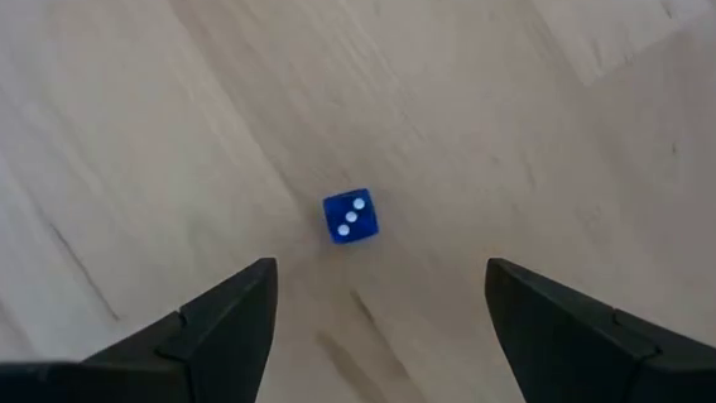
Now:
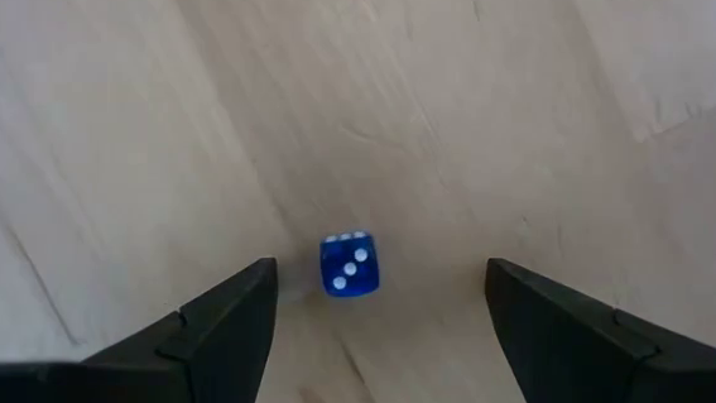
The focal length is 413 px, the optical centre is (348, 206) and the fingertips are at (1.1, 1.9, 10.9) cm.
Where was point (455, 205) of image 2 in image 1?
[435, 156]
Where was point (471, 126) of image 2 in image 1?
[440, 86]
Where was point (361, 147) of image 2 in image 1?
[349, 116]
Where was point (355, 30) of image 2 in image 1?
[331, 16]
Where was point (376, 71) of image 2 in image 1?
[354, 48]
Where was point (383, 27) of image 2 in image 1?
[353, 8]
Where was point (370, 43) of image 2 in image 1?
[346, 25]
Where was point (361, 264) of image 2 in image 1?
[360, 212]
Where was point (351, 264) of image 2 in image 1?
[352, 213]
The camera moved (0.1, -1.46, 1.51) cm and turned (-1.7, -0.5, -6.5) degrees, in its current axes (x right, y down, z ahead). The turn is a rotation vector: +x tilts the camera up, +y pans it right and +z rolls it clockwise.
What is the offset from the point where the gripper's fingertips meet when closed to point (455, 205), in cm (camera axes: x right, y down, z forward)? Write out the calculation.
Match in image 1: (435, 156)
Lens distortion: small
With the camera's turn undone = (435, 156) rotated by (1.7, 0.5, 6.5) degrees = (445, 154)
Disparity in y = 154 − 205 = -51 px
Pixels from centre = 154 − 206 = -52 px
Depth = (focal length × move down − pixels from centre × move ahead) ÷ disparity = (413 × (-1.46) − (-52) × 1.51) ÷ (-51) = (-602.98 − (-78.52)) ÷ (-51) = -524.46 ÷ (-51) = 10.3 cm
Right of the camera = (x − centre x) × depth ÷ focal length = (455 − 348) × 10.3 ÷ 413 = 2.7 cm
Down from the camera = (y − centre y) × depth ÷ focal length = (205 − 206) × 10.3 ÷ 413 = 0.0 cm
Offset = (right, down, depth) − fingertips = (2.7, 0.0, 10.3) − (1.1, 1.9, 10.9) = (1.6, -1.9, -0.6) cm
Would closing now pinch that exact spot? no
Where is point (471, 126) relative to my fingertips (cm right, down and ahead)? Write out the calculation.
Match in image 1: (440, 86)
Lens distortion: small
With the camera's turn undone = (440, 86) rotated by (1.7, 0.5, 6.5) degrees = (458, 84)
Disparity in y = 84 − 126 = -42 px
Pixels from centre = 84 − 206 = -122 px
Depth = (focal length × move down − pixels from centre × move ahead) ÷ disparity = (413 × (-1.46) − (-122) × 1.51) ÷ (-42) = (-602.98 − (-184.22)) ÷ (-42) = -418.76 ÷ (-42) = 10.0 cm
Right of the camera = (x − centre x) × depth ÷ focal length = (471 − 348) × 10.0 ÷ 413 = 3.0 cm
Down from the camera = (y − centre y) × depth ÷ focal length = (126 − 206) × 10.0 ÷ 413 = -1.9 cm
Offset = (right, down, depth) − fingertips = (3.0, -1.9, 10.0) − (1.1, 1.9, 10.9) = (1.9, -3.8, -0.9) cm
Would closing now pinch that exact spot? no
